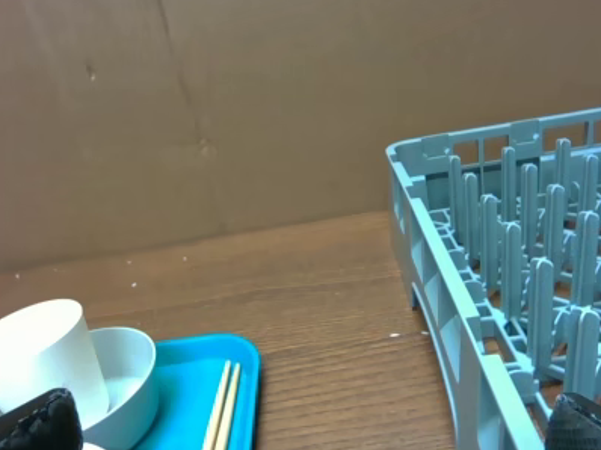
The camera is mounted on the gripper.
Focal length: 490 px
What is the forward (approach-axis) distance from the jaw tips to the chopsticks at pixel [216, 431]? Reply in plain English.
Depth-wise, along the approach, the chopsticks at pixel [216, 431] lies in front of the fingers by 7.0 inches.
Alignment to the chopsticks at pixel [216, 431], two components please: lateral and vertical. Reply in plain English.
Relative to where the gripper currently aims, the chopsticks at pixel [216, 431] lies 2.6 inches left and 7.4 inches down.
